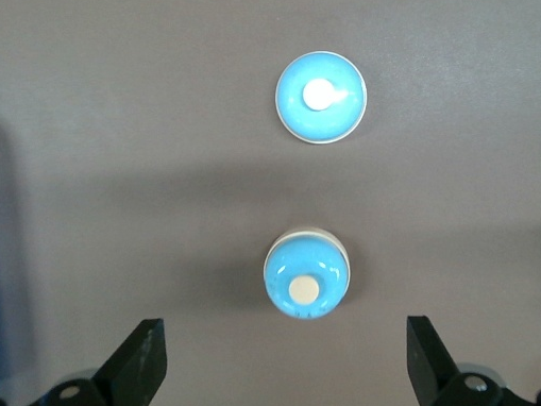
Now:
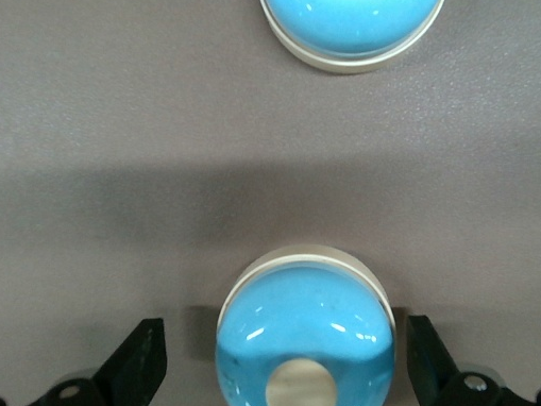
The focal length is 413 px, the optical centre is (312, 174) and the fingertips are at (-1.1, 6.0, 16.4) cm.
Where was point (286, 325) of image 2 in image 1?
[296, 263]
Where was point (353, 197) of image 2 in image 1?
[327, 202]
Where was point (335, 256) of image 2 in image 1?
[319, 232]
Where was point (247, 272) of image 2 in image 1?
[276, 242]
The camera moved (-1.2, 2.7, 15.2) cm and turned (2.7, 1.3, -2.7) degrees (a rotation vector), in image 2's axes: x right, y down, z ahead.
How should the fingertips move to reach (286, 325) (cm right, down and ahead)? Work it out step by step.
Same point in image 1: (296, 263)
Lens distortion: too large to triangulate
Depth ≈ 11.9 cm
Right of the camera = (x - centre x) * depth / focal length = (286 - 312) * 11.9 / 413 = -0.7 cm
Down from the camera = (y - centre y) * depth / focal length = (325 - 174) * 11.9 / 413 = 4.4 cm
From the fingertips = (right, down, depth) - fingertips = (-0.7, 4.4, 11.9) - (-1.1, 6.0, 16.4) = (0.4, -1.6, -4.5) cm
Between the fingers? no
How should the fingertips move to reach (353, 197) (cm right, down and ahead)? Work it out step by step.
Same point in image 1: (327, 202)
Lens distortion: small
With the camera's turn undone = (327, 202) rotated by (-2.7, -1.3, 2.7) degrees = (316, 222)
Disparity in x = 316 - 353 = -37 px
Pixels from centre = 316 - 312 = 4 px
Depth = (focal length * move right - pixels from centre * move ahead) / disparity = (413 * (-1.2) - 4 * 15.2) / (-37) = (-495.6 - 60.8) / (-37) = -556.4 / (-37) = 15.0 cm
Right of the camera = (x - centre x) * depth / focal length = (353 - 312) * 15.0 / 413 = 1.5 cm
Down from the camera = (y - centre y) * depth / focal length = (197 - 174) * 15.0 / 413 = 0.8 cm
From the fingertips = (right, down, depth) - fingertips = (1.5, 0.8, 15.0) - (-1.1, 6.0, 16.4) = (2.6, -5.2, -1.4) cm
Between the fingers? no
